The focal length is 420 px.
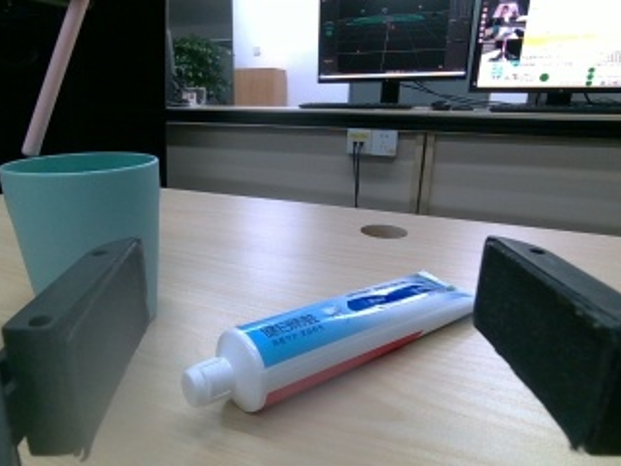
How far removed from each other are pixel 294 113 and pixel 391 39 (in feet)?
2.129

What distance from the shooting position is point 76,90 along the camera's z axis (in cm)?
128.6

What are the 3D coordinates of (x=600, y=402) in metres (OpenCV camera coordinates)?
(0.044, 0.026, 0.068)

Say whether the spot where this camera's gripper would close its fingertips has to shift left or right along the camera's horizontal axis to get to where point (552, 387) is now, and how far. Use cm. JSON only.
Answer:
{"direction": "right", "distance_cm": 4.3}

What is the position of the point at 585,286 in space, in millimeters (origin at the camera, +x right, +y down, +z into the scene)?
(47, 9, 77)

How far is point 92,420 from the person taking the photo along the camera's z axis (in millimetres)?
65

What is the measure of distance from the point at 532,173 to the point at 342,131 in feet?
2.018

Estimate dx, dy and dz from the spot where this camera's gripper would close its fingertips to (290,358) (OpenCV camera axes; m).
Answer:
(-0.008, 0.049, 0.072)

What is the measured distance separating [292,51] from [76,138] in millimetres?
1332

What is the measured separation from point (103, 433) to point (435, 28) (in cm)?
179.3

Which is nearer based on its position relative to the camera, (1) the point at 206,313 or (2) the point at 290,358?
(2) the point at 290,358

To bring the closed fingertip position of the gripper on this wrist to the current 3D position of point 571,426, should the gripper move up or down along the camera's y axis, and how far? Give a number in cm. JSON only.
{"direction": "down", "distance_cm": 2.6}

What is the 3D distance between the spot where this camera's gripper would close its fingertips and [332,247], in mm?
293

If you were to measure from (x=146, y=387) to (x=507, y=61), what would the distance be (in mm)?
1720

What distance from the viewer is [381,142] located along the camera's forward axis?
146.1 centimetres

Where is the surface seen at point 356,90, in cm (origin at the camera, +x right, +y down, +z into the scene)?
(20.7, -66.5, 198.8)

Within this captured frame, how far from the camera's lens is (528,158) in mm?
1362

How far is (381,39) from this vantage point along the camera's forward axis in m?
1.721

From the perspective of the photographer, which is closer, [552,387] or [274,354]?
[552,387]

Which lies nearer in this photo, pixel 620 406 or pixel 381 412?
pixel 620 406

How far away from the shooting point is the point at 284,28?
2.236 metres

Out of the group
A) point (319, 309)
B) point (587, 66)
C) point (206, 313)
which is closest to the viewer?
point (319, 309)

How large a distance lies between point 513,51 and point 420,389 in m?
1.658

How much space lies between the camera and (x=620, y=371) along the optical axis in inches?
2.58

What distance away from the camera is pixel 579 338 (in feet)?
0.233

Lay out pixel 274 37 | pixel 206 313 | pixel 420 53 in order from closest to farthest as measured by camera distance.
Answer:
pixel 206 313, pixel 420 53, pixel 274 37

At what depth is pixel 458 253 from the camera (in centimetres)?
40.1
